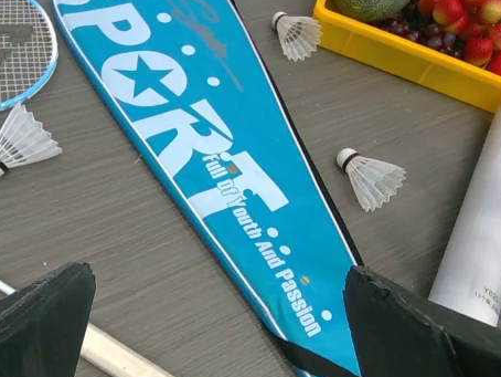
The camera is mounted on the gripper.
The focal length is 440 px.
Q1. Seen from the camera, is the motion right or left when the hand shifts sideways from where the shuttlecock at 23,144 is to where the white tube at 475,266 is?
A1. Right

Q2. If this photo were mirrored side-to-side, on which side of centre would the shuttlecock at 23,144 be: left or right?
A2. Right

Q3. Splitting the image down the middle, would the left piece hold more or less of the white tube at 475,266 than the right piece?
A3. Less

